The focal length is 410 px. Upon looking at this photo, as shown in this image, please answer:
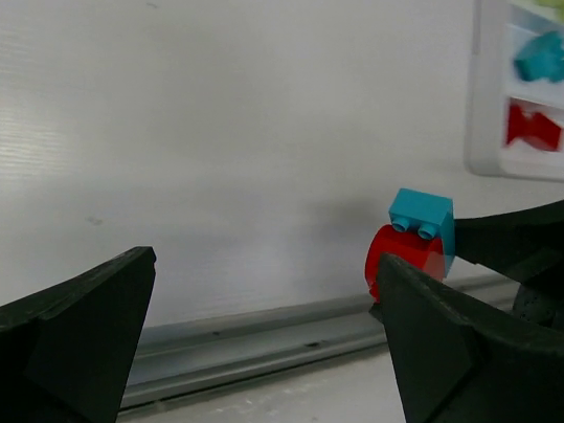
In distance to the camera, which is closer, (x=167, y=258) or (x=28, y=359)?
(x=28, y=359)

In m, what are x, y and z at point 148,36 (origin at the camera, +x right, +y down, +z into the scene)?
(-0.097, -0.127, 0.295)

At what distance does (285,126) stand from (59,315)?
29.1 centimetres

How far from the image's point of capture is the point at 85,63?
276 mm

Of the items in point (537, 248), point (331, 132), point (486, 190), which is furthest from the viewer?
point (486, 190)

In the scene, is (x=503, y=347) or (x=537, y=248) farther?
(x=537, y=248)

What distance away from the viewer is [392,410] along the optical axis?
446 mm

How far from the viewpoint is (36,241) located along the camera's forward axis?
26.9 cm

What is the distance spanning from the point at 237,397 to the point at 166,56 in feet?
0.92

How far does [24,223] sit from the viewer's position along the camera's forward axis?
26.5cm

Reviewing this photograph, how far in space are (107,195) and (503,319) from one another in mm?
267

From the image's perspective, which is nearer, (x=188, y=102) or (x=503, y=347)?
(x=503, y=347)

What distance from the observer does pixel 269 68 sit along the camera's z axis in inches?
13.58

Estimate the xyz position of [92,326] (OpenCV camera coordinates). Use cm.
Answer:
(-4.8, 2.9, 10.2)

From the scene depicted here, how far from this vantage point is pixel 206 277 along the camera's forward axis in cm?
33.1

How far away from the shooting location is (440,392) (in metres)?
0.09

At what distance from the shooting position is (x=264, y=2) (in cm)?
33.9

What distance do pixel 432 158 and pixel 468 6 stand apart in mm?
181

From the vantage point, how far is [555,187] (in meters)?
0.58

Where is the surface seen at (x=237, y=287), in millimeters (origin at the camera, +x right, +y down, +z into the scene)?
(-38, 64, 345)

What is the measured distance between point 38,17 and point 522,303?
0.35m

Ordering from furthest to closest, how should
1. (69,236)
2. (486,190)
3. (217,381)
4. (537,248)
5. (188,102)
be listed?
(486,190) > (217,381) > (188,102) > (69,236) > (537,248)

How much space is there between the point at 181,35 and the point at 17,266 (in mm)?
199
